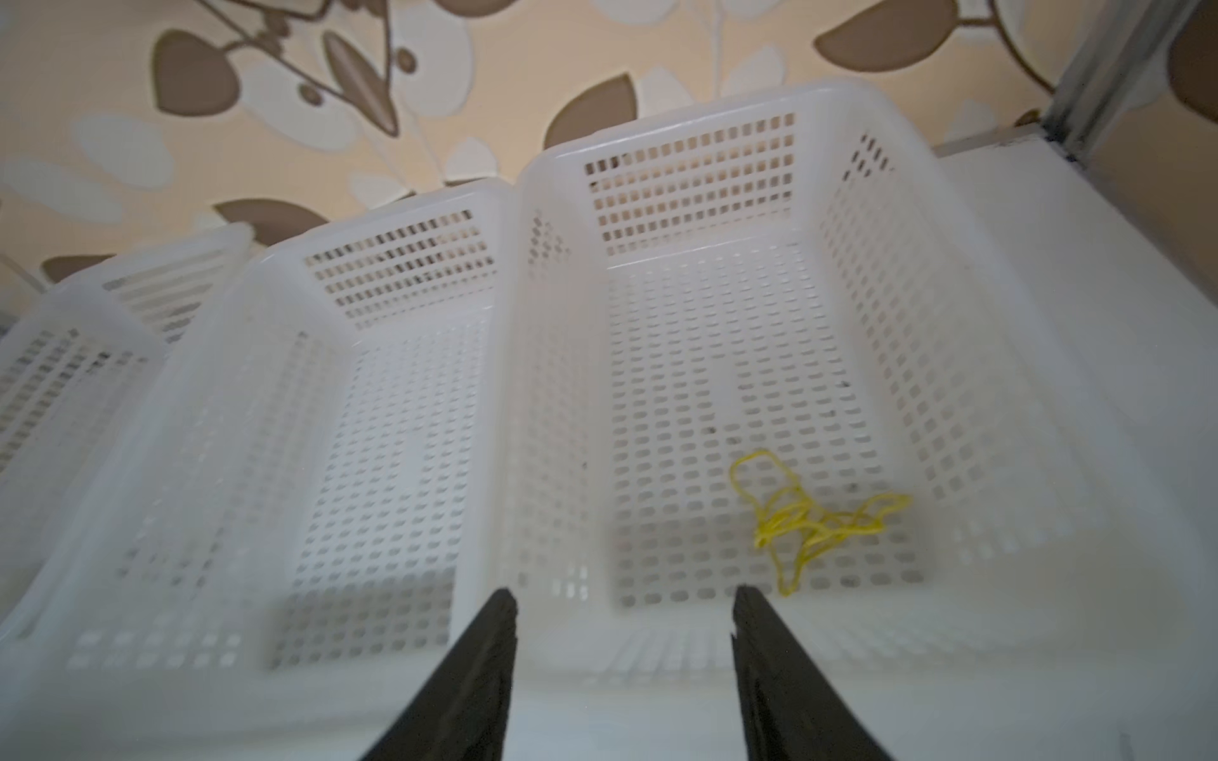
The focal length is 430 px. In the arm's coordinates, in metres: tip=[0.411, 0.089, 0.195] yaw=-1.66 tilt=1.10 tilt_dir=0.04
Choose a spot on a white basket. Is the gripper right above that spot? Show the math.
White basket: at (255, 604)
Going straight down, the gripper lands at: (694, 661)
Gap right in the picture ≈ -0.305 m
Gap up in the picture ≈ 0.036 m
Picture right, in the arm's axes = (cos(yaw), sin(yaw)) = (cos(-1.66), sin(-1.66)) = (-0.089, -0.996)
Picture up, in the arm's axes = (-sin(yaw), cos(yaw)) = (0.996, -0.089)
Move = gap right * picture right + gap up * picture up = -0.305 * (-0.089, -0.996) + 0.036 * (0.996, -0.089) = (0.063, 0.301) m
Target = tip + move = (0.411, 0.089) + (0.063, 0.301) = (0.474, 0.390) m
Length of the move = sqrt(0.063^2 + 0.301^2) = 0.308 m
Lined up (within 0.02 m)? 0.308 >= 0.02, so no
